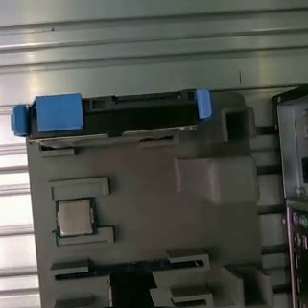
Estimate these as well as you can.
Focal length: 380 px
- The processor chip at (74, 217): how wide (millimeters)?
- Probably around 34 mm.
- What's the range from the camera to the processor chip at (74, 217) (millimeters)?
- Around 358 mm.
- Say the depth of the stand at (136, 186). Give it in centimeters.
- The depth is 37.0 cm.
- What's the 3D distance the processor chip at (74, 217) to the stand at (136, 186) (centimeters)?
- Straight line: 6.7 cm.
